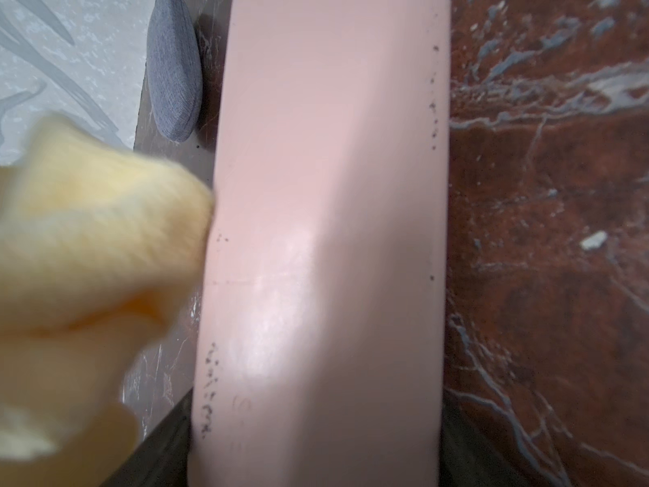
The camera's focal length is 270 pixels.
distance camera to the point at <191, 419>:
78 mm
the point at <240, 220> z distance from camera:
80 mm
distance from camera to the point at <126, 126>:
452 mm
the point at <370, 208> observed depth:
78 mm
